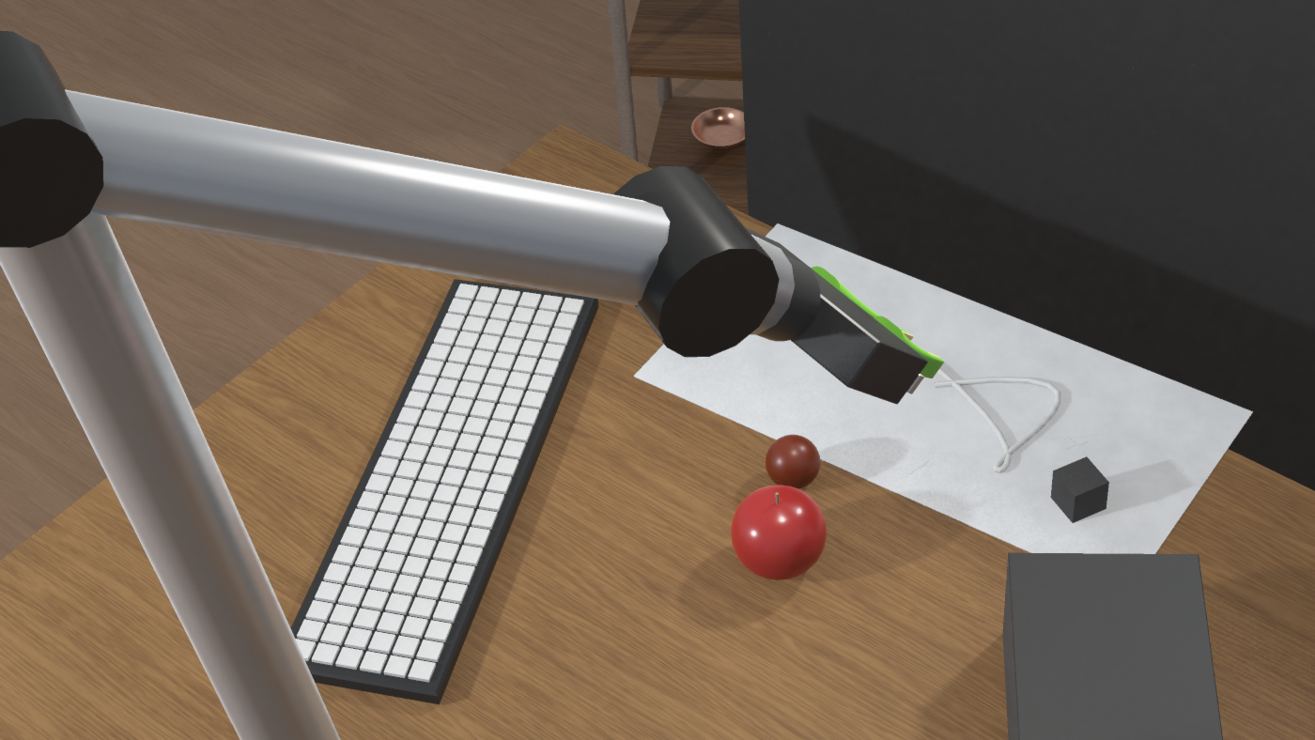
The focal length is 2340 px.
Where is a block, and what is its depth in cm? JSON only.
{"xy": [1079, 489], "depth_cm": 178.6}
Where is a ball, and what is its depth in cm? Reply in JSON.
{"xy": [793, 461], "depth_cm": 181.6}
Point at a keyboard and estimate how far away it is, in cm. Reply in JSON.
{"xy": [441, 491], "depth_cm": 184.5}
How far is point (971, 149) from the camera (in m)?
2.27
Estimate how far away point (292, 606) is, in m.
1.79
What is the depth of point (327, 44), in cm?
340.2
